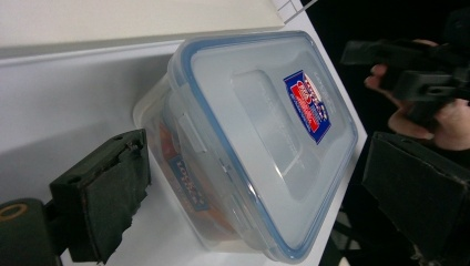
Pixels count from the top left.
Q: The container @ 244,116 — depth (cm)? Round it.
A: 13 centimetres from the camera.
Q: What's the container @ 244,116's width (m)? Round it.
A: About 0.12 metres, judging by the image.
